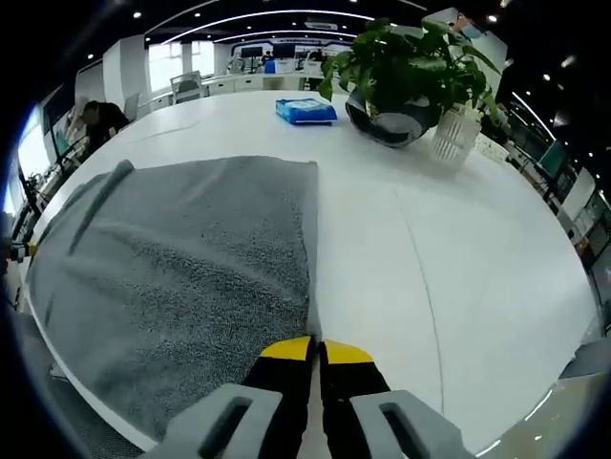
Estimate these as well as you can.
- Find the depth of the point at (225, 224). Answer in centimeters.
- about 16.3 cm
- How far does the camera sit from the point at (417, 130)? Answer in centimeters.
- about 29.5 cm
- Hey, which is nearer the camera, the point at (438, 207) or the point at (316, 112)?
- the point at (438, 207)
- Let me know the depth of the point at (452, 250). Answer in centimeters.
- about 18.2 cm
- Is the point at (396, 147) in excess of 20 cm from the lens? Reply YES or NO.
- YES
- how far is it the point at (316, 112) to the point at (417, 130)
Answer in centimeters.
- about 21.7 cm
